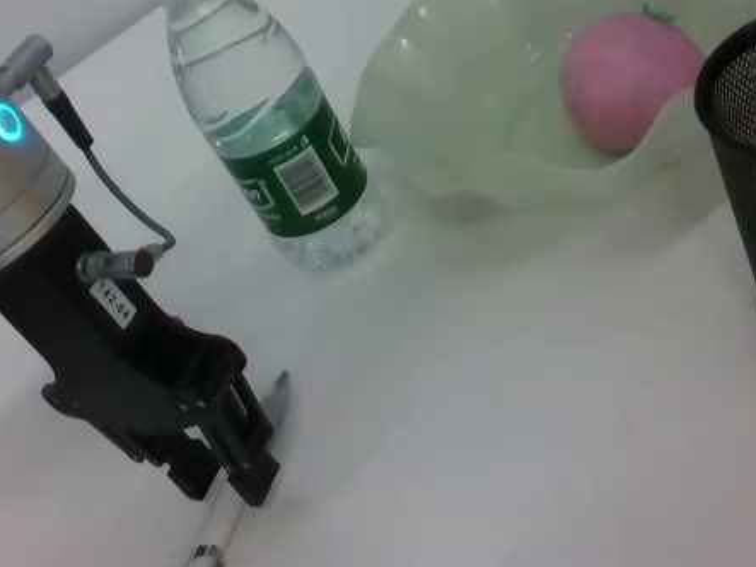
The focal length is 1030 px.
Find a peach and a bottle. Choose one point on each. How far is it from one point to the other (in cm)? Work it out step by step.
Peach: pixel (632, 82), depth ≈ 44.8 cm
Bottle: pixel (260, 127), depth ≈ 46.8 cm
Difference across the image ≈ 16.3 cm
Depth difference = 46.8 - 44.8 = 2.0 cm
Straight-line distance = √(difference across the image² + depth difference²) = √(16.3² + 2.0²) = 16.4 cm
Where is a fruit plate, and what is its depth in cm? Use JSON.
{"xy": [463, 111], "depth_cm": 54.9}
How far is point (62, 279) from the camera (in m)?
0.349
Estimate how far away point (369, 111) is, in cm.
52.0
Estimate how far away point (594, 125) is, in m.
0.469
